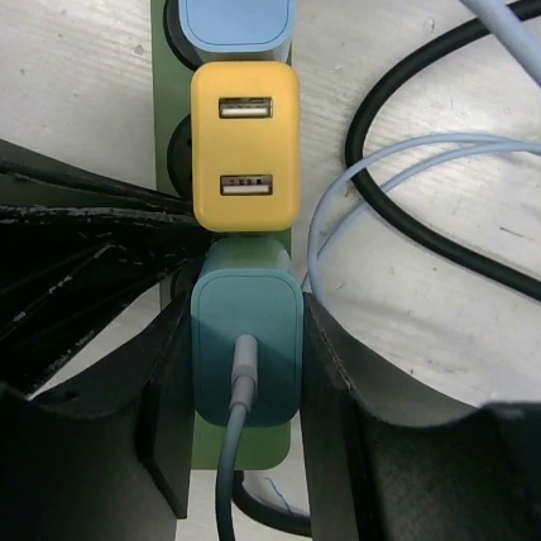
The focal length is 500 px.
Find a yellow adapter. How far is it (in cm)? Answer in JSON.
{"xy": [247, 186], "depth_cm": 11.7}
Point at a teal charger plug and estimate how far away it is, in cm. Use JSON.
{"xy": [247, 293], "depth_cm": 12.1}
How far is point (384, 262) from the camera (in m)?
0.191
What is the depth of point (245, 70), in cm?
11.5
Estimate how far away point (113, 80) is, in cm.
19.1
